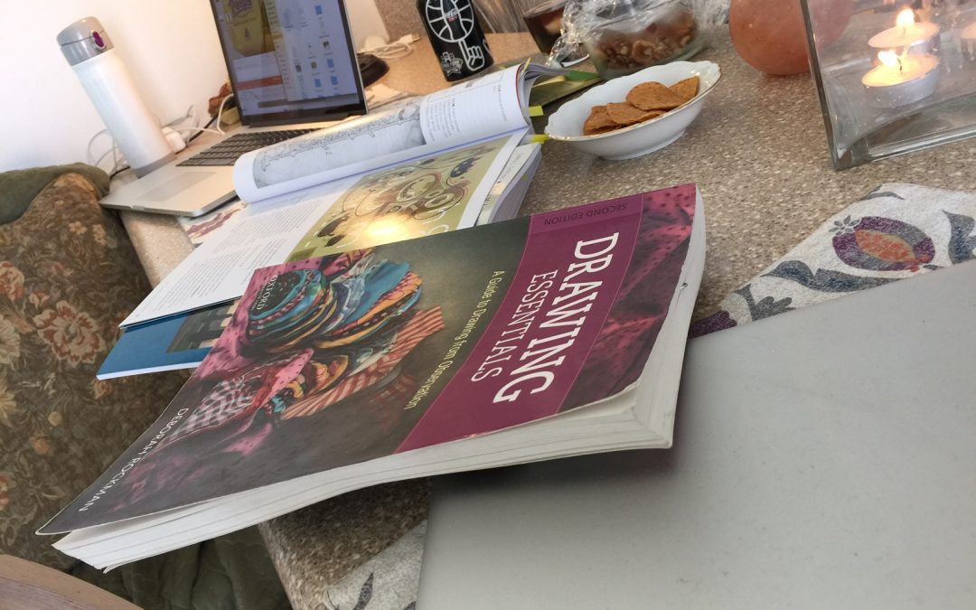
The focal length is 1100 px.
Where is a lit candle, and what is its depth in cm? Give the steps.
Position in the image: (901, 79)
Edge pixels: (867, 89), (938, 66)
Size in the image = √((938 - 867)² + (89 - 66)²) = 75 px
Actual size ≈ 4.5 cm
Distance from the camera = focal length × actual size / size in the image = 1100 × 4.5 / 75 = 66.0 cm
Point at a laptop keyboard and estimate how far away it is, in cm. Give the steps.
Position in the image: (241, 146)
Edge pixels: (177, 164), (314, 129)
Size in the image = √((314 - 177)² + (164 - 129)²) = 141 px
Actual size ≈ 16.9 cm
Distance from the camera = focal length × actual size / size in the image = 1100 × 16.9 / 141 = 131.8 cm
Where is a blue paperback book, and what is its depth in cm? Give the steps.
Position in the image: (167, 342)
Edge pixels: (98, 370), (235, 307)
Size in the image = √((235 - 98)² + (370 - 307)²) = 151 px
Actual size ≈ 9.9 cm
Distance from the camera = focal length × actual size / size in the image = 1100 × 9.9 / 151 = 72.1 cm
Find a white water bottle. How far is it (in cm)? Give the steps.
Position in the image: (114, 95)
Edge pixels: (73, 23), (157, 167)
Size in the image = √((157 - 73)² + (167 - 23)²) = 167 px
Actual size ≈ 20.9 cm
Distance from the camera = focal length × actual size / size in the image = 1100 × 20.9 / 167 = 137.7 cm
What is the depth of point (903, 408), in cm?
47.0
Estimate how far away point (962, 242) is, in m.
0.570
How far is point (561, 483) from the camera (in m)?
0.499
